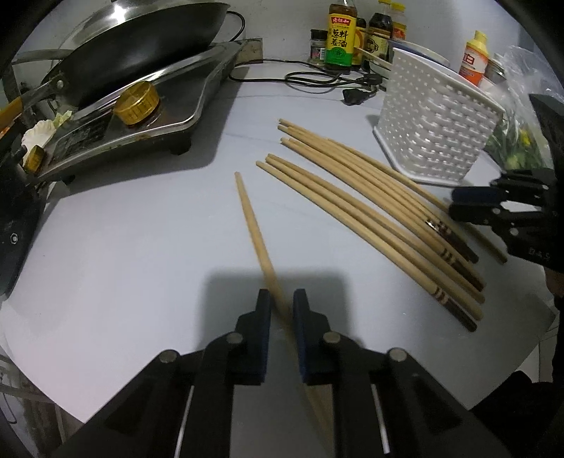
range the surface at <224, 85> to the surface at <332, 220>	36.3 centimeters
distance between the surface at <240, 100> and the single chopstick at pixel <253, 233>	25.0 centimeters
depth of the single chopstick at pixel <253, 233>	15.5 centimeters
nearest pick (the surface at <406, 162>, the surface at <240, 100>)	The surface at <406, 162>
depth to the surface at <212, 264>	14.3 centimeters
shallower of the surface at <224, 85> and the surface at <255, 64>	The surface at <224, 85>
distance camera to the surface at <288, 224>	15.8 centimeters
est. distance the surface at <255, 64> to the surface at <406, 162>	48.8 centimeters
